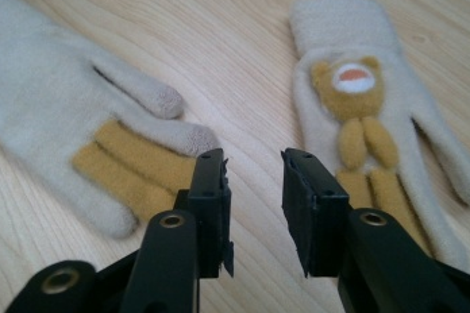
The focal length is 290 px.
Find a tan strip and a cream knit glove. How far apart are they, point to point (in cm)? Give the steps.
Tan strip: pixel (153, 161), depth ≈ 16.3 cm
Cream knit glove: pixel (43, 87), depth ≈ 17.0 cm
Difference in the image plane ≈ 7.9 cm
Depth difference = 17.0 − 16.3 = 0.7 cm
Total distance = √(difference in the image plane² + depth difference²) = √(7.9² + 0.7²) = 7.9 cm
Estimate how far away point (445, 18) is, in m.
0.241
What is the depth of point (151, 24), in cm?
22.3
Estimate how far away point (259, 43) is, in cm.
22.0
